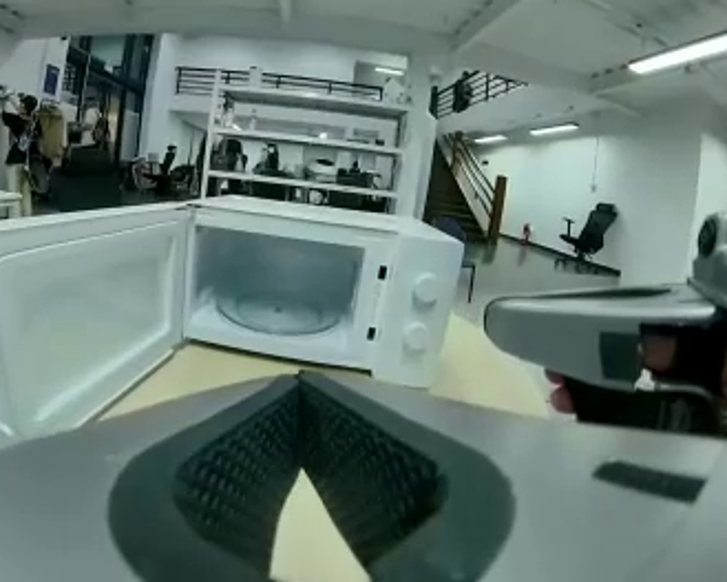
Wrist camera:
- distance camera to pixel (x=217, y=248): 669 millimeters
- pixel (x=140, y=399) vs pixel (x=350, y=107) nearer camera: Pixel (x=140, y=399)
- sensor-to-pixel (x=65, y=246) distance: 242 millimeters
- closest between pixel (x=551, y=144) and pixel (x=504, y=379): Pixel (x=504, y=379)
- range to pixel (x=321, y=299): 756 millimeters
